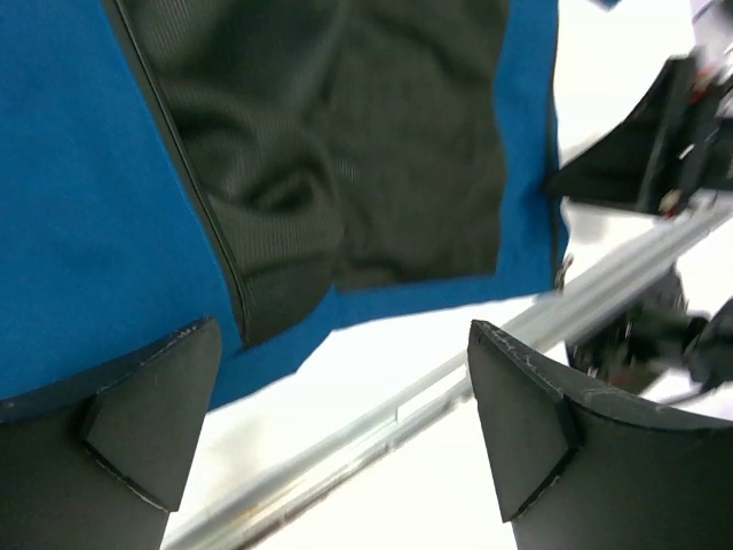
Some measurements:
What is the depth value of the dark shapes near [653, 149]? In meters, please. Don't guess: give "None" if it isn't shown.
0.294 m.
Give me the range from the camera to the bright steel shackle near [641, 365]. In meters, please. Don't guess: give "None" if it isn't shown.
None
